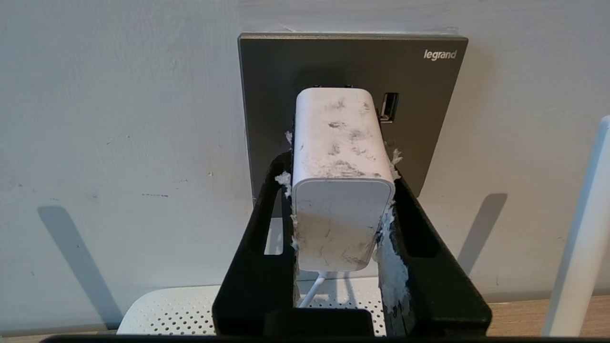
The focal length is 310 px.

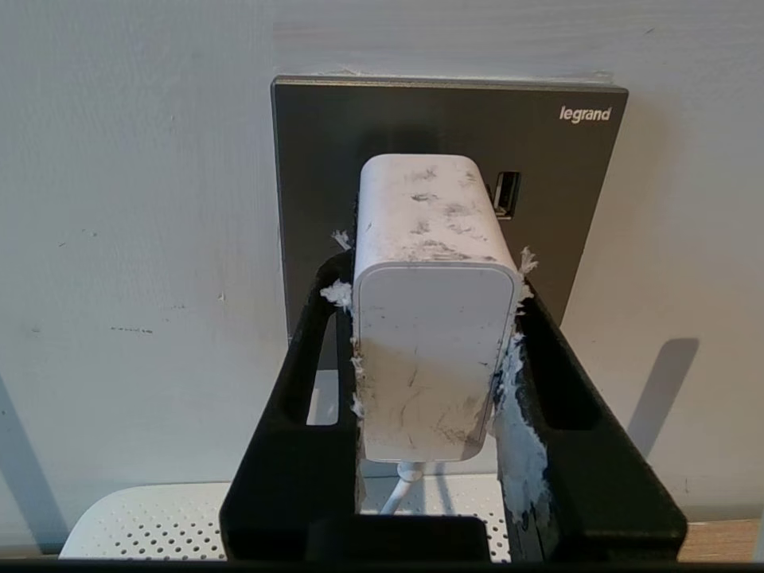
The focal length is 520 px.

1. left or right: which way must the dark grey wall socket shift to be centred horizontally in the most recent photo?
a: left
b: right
a: left
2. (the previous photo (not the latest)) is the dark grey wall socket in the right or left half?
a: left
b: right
b: right
